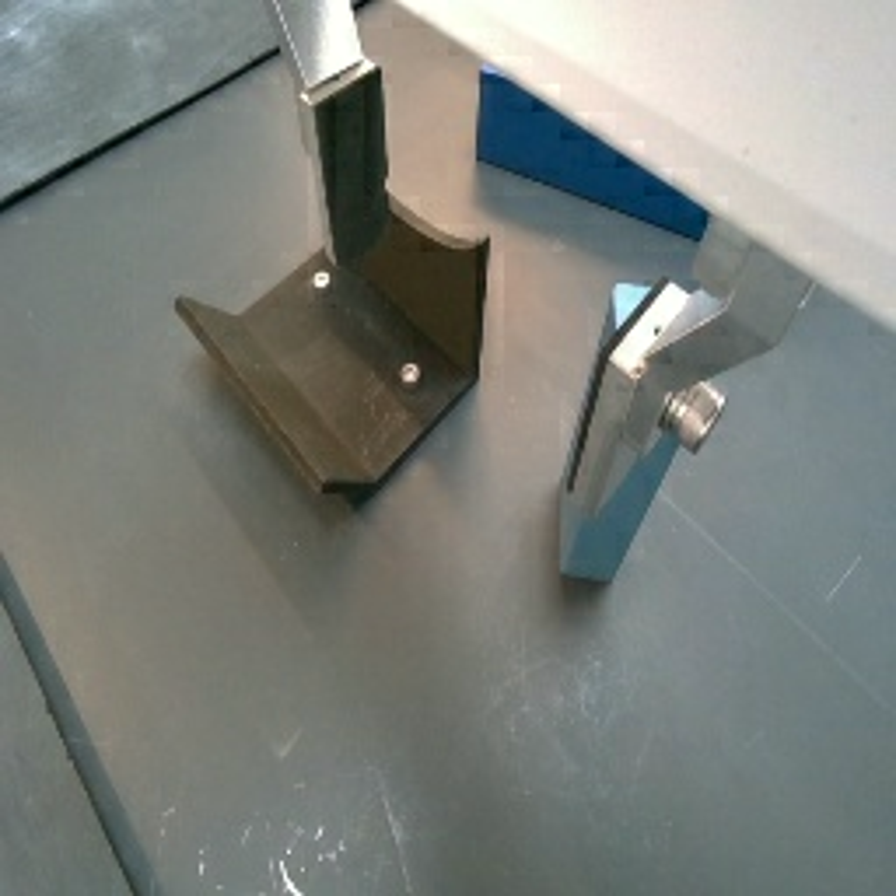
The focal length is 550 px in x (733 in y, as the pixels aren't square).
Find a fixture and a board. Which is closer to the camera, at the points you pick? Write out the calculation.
Fixture: pixel (344, 351), depth ≈ 30.3 cm
Board: pixel (579, 148), depth ≈ 35.4 cm
Depths: 30.3 < 35.4
Closer: fixture
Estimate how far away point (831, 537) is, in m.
0.26
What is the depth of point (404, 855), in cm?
20.5
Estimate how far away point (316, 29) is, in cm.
15.0
